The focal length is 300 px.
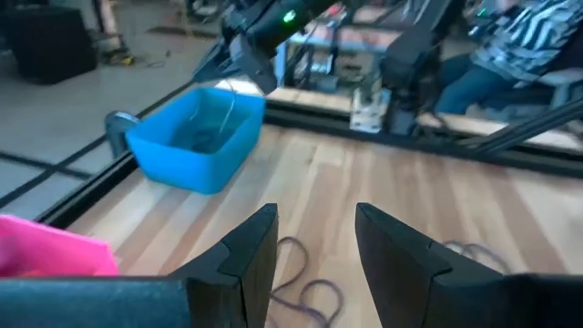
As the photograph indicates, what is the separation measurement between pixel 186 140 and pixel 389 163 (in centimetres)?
32.7

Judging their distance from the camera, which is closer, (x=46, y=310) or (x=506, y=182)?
(x=46, y=310)

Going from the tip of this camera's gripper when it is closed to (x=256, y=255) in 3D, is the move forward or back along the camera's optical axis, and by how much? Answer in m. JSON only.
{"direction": "back", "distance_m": 0.041}

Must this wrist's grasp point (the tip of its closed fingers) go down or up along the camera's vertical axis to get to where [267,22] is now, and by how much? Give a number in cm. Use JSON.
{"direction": "up", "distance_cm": 17.1}

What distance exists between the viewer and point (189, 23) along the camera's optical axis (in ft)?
16.346

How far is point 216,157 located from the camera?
13.46 inches

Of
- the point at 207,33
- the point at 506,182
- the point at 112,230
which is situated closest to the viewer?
the point at 112,230

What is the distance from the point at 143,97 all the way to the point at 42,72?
92.7cm

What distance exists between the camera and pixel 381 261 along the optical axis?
82mm

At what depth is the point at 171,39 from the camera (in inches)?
163.68

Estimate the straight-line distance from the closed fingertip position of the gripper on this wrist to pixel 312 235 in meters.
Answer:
0.234

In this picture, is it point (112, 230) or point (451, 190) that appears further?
point (451, 190)

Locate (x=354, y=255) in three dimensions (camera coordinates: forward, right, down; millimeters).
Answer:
(317, 66, 96)

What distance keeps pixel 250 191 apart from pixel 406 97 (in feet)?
0.944

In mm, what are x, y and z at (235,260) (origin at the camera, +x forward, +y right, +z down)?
(64, -13, 20)

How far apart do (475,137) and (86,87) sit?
10.584 ft

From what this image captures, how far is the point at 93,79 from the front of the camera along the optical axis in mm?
2878

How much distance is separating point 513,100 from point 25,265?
84.85 inches

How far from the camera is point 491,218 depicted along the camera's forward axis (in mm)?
380

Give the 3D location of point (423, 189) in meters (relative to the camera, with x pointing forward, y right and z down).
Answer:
(0.418, 0.184, 0.033)

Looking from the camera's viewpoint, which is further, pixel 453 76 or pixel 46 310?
pixel 453 76

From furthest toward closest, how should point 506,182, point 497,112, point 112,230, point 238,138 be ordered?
point 497,112 → point 506,182 → point 238,138 → point 112,230

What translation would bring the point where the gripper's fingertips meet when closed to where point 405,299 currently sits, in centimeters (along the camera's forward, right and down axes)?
(-4.0, 1.7, 1.3)

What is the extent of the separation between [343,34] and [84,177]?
163.2cm

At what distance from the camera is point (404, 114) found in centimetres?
48.1

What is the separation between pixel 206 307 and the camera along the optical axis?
40mm

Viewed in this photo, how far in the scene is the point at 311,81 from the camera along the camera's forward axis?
2445 mm
